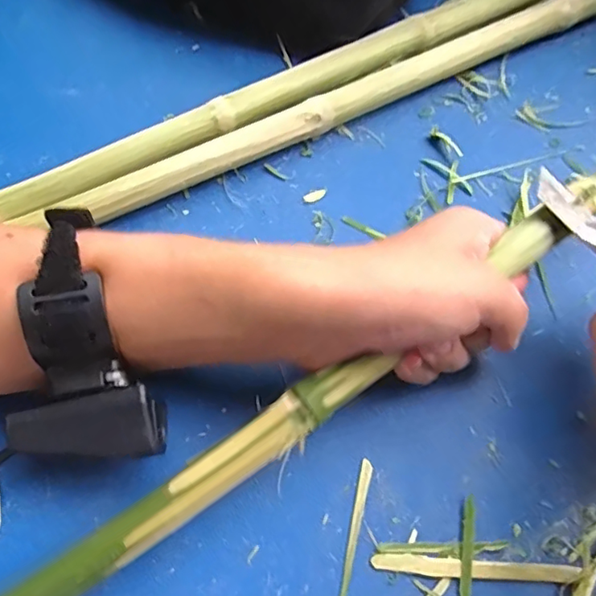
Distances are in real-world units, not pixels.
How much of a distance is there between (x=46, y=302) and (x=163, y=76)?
22.8cm

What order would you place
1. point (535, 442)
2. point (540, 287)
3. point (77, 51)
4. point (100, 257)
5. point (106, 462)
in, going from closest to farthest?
1. point (100, 257)
2. point (106, 462)
3. point (535, 442)
4. point (540, 287)
5. point (77, 51)

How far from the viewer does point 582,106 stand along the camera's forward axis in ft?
1.32

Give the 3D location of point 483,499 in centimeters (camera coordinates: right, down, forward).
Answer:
(9.5, 10.5, 28.0)

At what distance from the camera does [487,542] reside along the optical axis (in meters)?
0.27

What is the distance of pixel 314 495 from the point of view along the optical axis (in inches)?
10.67

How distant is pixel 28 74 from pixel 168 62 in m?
0.09

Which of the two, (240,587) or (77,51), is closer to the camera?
(240,587)

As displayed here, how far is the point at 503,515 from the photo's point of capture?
27.7 centimetres

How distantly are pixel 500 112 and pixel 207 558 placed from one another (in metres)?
0.33

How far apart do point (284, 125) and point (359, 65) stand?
70mm

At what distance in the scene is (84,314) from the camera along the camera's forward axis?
22.3 cm

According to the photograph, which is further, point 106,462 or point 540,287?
point 540,287

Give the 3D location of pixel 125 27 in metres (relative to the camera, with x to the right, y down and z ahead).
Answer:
(-0.121, -0.183, 0.400)

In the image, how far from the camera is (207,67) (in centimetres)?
39.7

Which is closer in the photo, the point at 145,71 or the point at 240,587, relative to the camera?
the point at 240,587

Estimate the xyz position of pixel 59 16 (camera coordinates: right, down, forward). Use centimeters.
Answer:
(-16.4, -18.9, 39.2)

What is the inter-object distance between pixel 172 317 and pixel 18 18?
10.95 inches

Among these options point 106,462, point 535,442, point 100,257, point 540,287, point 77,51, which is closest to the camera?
point 100,257

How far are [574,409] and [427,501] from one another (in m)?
0.10

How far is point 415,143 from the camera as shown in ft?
1.24

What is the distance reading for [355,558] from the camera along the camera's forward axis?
0.26 meters

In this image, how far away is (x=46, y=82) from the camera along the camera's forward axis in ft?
1.21
